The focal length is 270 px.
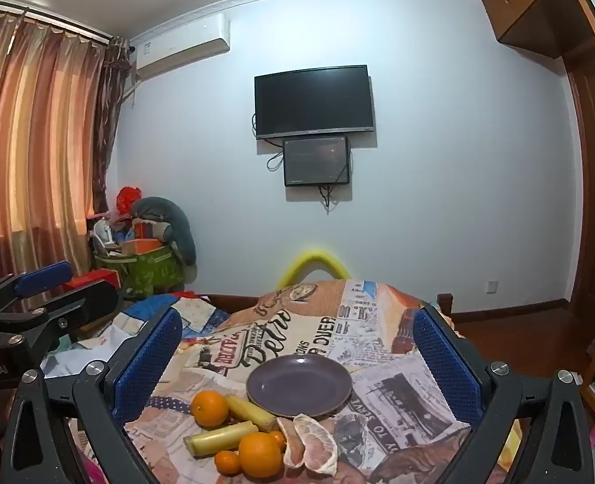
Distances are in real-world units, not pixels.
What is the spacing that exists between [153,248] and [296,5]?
202.1 cm

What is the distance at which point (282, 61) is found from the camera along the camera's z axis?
5.122 feet

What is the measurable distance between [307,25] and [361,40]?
392mm

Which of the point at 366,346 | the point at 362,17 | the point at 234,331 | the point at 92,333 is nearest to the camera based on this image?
the point at 366,346

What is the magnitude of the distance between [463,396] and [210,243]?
6.430 feet

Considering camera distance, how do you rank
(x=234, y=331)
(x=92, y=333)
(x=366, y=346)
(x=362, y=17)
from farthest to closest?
(x=362, y=17) > (x=92, y=333) > (x=234, y=331) > (x=366, y=346)

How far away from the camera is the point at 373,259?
5.580 ft

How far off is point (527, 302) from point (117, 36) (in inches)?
161.39

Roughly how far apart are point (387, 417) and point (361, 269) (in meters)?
1.392

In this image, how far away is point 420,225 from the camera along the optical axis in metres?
1.599

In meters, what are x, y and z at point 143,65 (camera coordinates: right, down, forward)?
(-1.246, -1.409, 1.614)

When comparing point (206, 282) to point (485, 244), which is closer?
point (485, 244)

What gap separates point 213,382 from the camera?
18.53 inches

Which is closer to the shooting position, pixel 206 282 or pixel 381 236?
pixel 381 236

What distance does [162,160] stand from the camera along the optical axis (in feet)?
6.139

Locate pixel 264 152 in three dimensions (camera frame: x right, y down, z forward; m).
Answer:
(-0.215, -0.581, 1.710)

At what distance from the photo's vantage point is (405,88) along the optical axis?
144.4 cm

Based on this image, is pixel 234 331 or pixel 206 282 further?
pixel 206 282

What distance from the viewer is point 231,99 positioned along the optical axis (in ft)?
5.529

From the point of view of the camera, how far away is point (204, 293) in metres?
1.997

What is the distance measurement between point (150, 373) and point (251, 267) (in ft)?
5.954

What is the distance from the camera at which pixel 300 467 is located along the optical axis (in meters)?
0.274

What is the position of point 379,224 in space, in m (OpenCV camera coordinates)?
(0.510, -0.107, 1.650)
